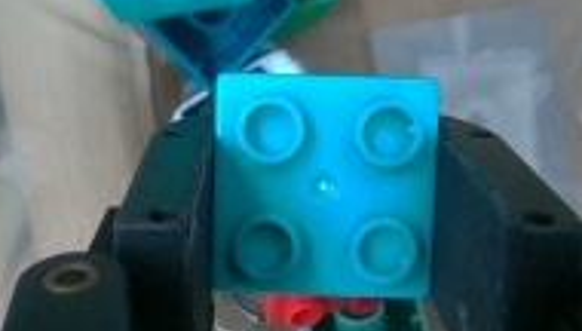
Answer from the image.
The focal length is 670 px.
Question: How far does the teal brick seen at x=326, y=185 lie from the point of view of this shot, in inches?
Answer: The depth is 4.1 inches.

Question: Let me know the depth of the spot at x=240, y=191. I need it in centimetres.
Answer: Its depth is about 10.5 centimetres.

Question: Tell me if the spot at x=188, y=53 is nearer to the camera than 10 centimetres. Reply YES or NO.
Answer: NO.

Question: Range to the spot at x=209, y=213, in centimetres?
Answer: About 9.5 centimetres from the camera.

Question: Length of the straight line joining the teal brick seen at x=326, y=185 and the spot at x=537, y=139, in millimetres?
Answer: My estimate is 120 millimetres.

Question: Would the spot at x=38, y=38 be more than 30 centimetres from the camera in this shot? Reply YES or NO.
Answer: NO.

